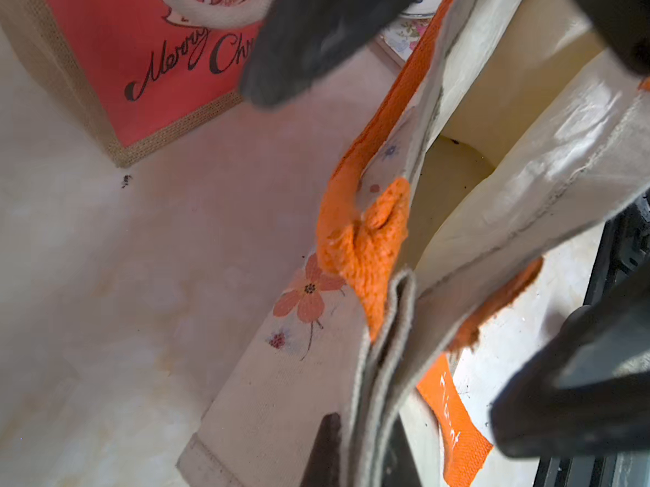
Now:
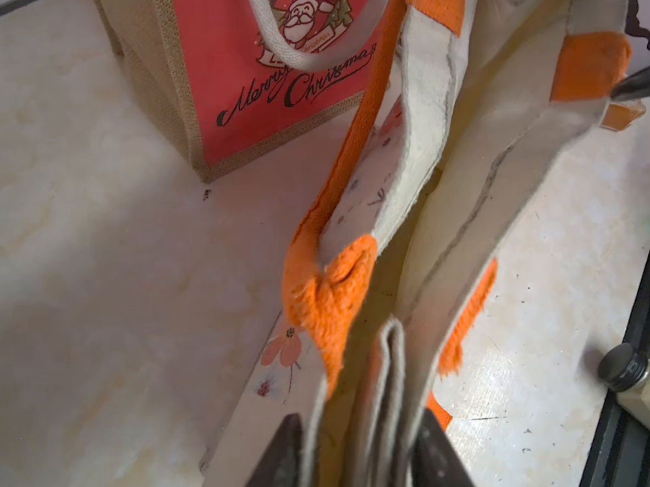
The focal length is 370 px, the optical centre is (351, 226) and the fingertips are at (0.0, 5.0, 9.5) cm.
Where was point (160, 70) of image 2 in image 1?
[33, 33]
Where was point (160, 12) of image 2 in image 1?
out of view
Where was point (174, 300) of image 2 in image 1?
[94, 305]
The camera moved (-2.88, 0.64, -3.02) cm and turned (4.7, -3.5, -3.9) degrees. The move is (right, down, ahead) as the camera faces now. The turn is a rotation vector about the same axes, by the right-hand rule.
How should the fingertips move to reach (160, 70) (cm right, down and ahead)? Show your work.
In image 1: (33, 33)
Lens distortion: small
With the camera's turn undone = (33, 33) rotated by (-4.7, 3.5, 3.9) degrees = (93, 60)
Shift in x = 93 − 160 = -67 px
Pixels from centre = 93 − 351 = -258 px
Depth = (focal length × move right − pixels from centre × move ahead) / shift = (370 × (-2.88) − (-258) × (-3.02)) / (-67) = (-1065.6 − 779.16) / (-67) = -1844.76 / (-67) = 27.5 cm
Right of the camera ≈ -14.2 cm
Down from the camera ≈ -11.0 cm
Offset = (right, down, depth) − fingertips = (-14.2, -11.0, 27.5) − (0.0, 5.0, 9.5) = (-14.2, -16.0, 18.0) cm
If I closed now, would that point be between the fingertips? no
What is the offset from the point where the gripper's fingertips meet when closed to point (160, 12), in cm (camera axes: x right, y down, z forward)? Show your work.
In image 1: out of view, so can't triangulate
Depth by eye ≈ 21.2 cm
Right of the camera ≈ -11.0 cm
Down from the camera ≈ -11.5 cm
Offset = (right, down, depth) − fingertips = (-11.0, -11.5, 21.2) − (0.0, 5.0, 9.5) = (-11.0, -16.5, 11.7) cm
If I closed now, would that point be between the fingertips? no
